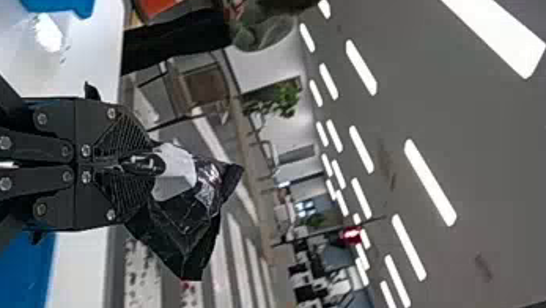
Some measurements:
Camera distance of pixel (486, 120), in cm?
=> about 290.5 centimetres
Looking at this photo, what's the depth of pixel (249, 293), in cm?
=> about 415.2 centimetres
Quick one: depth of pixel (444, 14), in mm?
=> about 3103 millimetres
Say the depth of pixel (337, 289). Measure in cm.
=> about 608.3 centimetres
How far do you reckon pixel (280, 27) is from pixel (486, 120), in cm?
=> about 197.8 centimetres
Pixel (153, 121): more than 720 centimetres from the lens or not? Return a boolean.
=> false
